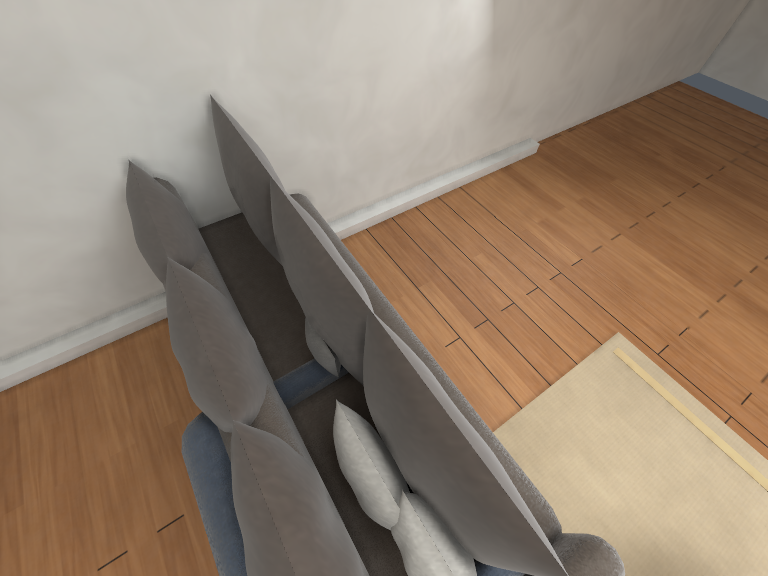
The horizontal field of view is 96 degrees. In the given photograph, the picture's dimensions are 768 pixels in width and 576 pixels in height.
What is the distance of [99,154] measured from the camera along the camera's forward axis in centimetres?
160.7

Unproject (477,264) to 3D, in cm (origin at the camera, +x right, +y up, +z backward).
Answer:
(73.7, 18.5, -271.4)

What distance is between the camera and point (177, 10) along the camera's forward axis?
141.4 centimetres

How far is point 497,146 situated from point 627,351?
7.102 feet

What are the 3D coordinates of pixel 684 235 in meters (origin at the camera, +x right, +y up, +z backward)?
(2.591, 0.453, -2.969)

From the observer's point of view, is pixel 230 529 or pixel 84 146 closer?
pixel 230 529

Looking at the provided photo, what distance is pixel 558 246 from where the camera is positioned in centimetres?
285.1

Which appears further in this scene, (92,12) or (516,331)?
(516,331)

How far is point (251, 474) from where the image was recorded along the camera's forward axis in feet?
3.03

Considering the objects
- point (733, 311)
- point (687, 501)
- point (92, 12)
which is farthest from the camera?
point (733, 311)

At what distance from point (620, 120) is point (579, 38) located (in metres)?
1.58

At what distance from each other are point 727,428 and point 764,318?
1.07 meters

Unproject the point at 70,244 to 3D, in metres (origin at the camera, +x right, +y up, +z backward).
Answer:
(-1.648, 0.229, -1.811)

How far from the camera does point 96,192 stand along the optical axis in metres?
1.71

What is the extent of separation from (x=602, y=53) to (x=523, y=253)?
7.261 feet

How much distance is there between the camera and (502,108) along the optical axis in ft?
9.88

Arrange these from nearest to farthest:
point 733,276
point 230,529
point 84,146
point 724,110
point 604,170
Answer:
point 230,529
point 84,146
point 733,276
point 604,170
point 724,110

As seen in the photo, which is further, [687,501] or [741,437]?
[741,437]

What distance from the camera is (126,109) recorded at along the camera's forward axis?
1.55 metres

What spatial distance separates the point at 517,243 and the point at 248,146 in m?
2.21

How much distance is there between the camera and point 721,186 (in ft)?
11.08

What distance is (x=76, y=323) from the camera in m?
2.15

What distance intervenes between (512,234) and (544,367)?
1.19 metres
